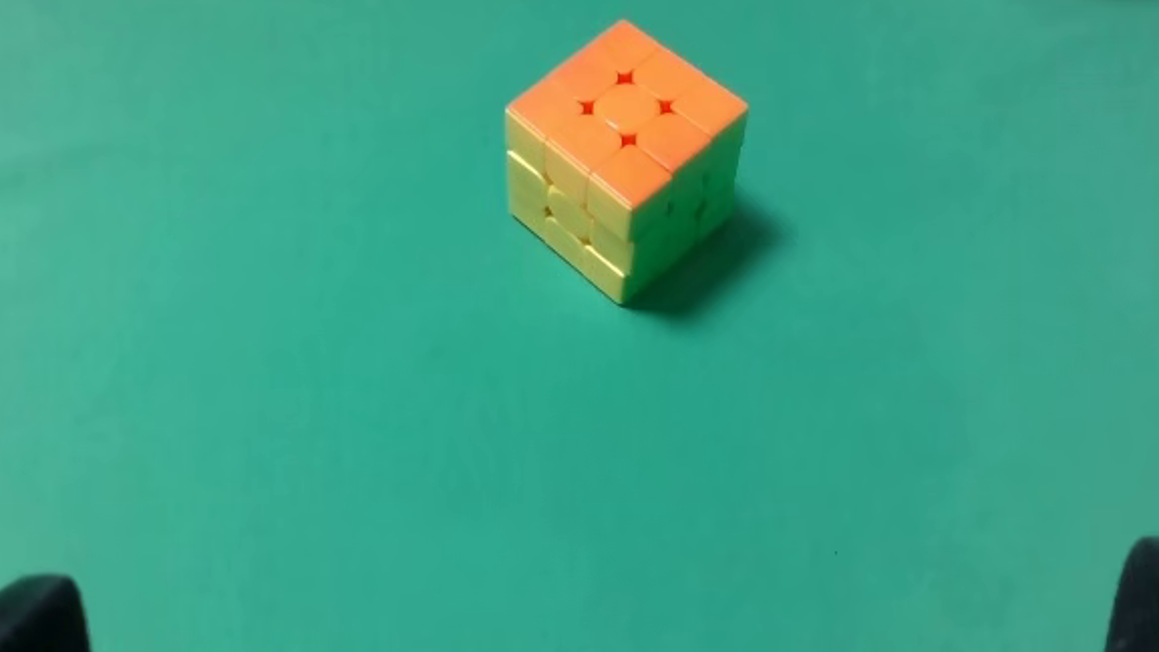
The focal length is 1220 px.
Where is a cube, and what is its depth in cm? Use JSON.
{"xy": [624, 145], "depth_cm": 38.4}
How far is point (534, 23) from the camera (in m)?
0.49
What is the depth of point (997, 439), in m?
0.39
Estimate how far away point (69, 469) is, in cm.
38.7
